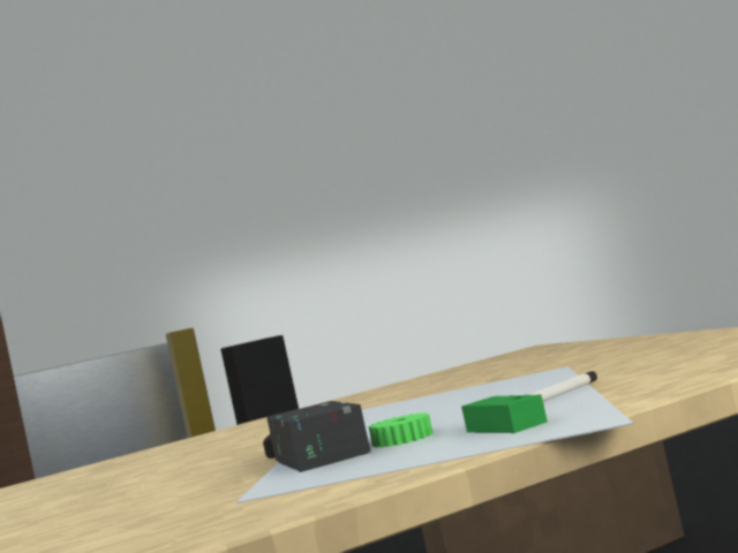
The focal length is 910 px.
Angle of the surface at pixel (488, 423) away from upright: 0°
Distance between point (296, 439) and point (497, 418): 16.8 cm
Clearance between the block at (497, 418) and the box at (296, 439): 8.4 cm
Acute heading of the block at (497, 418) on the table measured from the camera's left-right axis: 59°
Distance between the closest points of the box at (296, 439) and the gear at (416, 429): 1.1 cm
